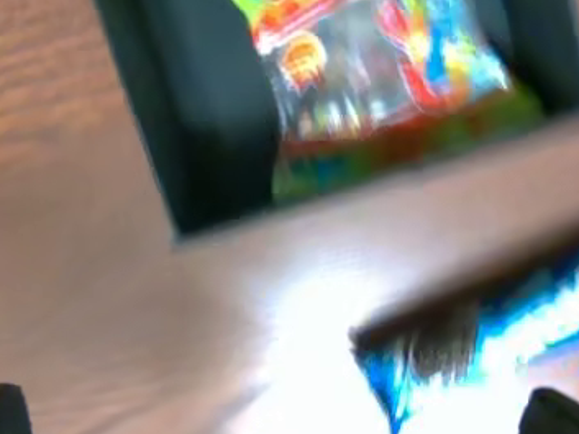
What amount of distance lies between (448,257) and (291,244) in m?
0.094

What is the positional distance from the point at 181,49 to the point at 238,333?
0.177 meters

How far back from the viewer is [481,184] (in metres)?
0.312

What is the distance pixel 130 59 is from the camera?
26.7 centimetres

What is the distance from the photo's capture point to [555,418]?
8.4cm

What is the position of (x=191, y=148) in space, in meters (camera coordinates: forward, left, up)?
(0.319, 0.059, 0.041)

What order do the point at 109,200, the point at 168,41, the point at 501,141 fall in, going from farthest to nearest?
the point at 109,200 > the point at 168,41 > the point at 501,141

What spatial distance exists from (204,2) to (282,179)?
4.38 inches

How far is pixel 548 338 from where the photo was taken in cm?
27.7

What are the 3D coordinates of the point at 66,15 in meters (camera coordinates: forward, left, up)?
(0.315, 0.134, 0.121)

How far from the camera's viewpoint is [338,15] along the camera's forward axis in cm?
27.1

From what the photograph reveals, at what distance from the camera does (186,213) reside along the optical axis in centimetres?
27.6

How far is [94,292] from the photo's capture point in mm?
343

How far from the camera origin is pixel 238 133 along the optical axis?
317 millimetres

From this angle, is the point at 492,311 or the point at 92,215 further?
the point at 92,215

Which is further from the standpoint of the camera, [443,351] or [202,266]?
[202,266]

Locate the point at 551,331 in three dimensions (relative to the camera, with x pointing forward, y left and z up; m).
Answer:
(0.276, -0.134, -0.059)

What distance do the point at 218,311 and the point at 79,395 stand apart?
11.8 centimetres

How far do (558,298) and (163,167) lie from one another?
0.689ft

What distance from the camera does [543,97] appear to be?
27.3 centimetres

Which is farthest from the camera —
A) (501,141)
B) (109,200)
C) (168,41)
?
(109,200)

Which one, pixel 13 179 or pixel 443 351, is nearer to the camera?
pixel 443 351

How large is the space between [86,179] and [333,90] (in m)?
0.165
